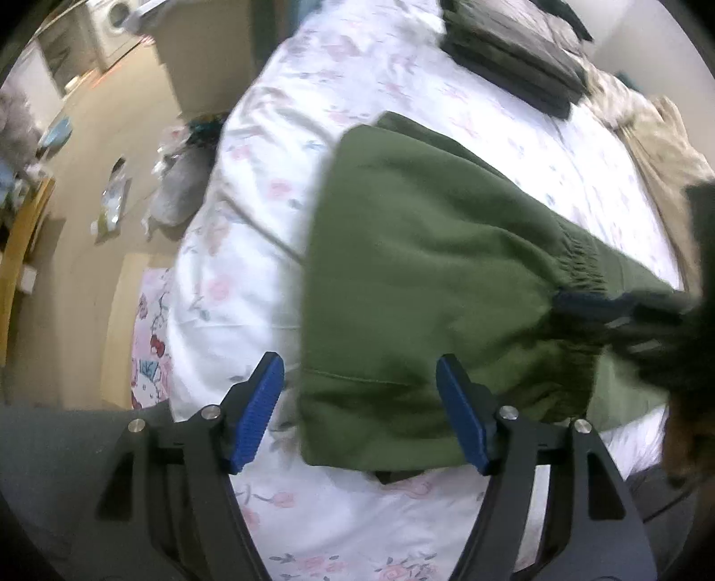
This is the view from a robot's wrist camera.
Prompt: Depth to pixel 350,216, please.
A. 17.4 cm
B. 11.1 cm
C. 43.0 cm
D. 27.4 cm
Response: A

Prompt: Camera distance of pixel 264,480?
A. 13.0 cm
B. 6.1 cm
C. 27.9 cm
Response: A

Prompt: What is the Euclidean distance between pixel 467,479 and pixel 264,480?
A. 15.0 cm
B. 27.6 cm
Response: A

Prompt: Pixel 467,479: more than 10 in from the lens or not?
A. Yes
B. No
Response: B

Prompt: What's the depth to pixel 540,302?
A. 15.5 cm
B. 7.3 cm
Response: A

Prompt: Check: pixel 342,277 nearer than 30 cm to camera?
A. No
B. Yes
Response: B

